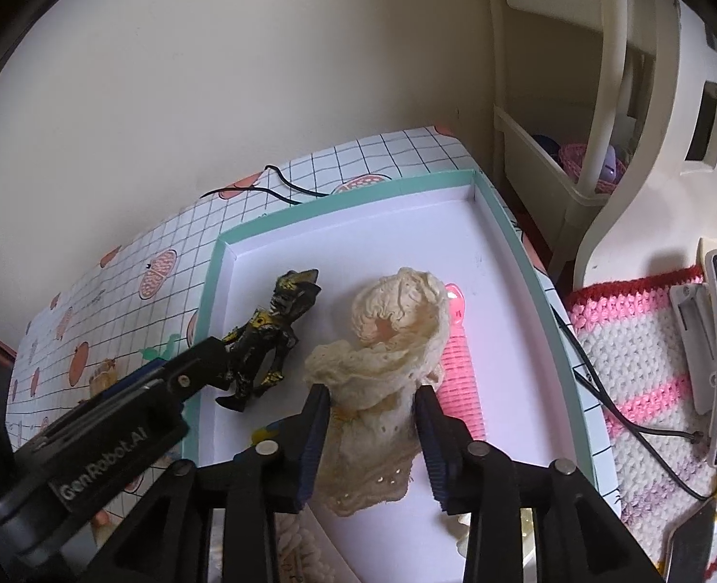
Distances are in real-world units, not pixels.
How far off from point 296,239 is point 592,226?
0.757 feet

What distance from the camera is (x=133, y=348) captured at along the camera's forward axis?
0.249 metres

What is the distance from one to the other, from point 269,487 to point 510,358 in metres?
0.151

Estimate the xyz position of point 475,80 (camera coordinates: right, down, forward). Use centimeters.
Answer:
(15.2, -28.8, 30.1)

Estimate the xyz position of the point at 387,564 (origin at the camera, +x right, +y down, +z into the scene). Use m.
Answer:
(0.014, 0.149, 0.110)

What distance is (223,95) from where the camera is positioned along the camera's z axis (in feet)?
0.951

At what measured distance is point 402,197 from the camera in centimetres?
23.4

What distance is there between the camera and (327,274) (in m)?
0.225

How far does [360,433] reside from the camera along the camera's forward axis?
10.2 cm

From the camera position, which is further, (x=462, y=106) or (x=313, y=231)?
(x=462, y=106)

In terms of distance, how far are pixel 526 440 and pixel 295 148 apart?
0.417 metres

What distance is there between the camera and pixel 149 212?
15.81 inches

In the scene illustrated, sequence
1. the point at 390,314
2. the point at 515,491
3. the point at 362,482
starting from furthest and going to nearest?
the point at 390,314 > the point at 362,482 > the point at 515,491

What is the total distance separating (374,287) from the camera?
152mm

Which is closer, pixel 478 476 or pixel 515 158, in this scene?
pixel 478 476

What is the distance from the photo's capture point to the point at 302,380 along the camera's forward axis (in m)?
0.183

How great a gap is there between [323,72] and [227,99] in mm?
126

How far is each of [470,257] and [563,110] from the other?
0.351 meters

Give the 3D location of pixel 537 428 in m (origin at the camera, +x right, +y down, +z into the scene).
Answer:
(0.101, 0.076, 0.131)

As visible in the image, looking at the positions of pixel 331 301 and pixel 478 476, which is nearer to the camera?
pixel 478 476

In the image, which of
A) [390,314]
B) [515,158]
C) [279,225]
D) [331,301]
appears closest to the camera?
[390,314]

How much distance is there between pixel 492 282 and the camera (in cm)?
18.8

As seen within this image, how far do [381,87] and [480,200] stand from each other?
0.223m
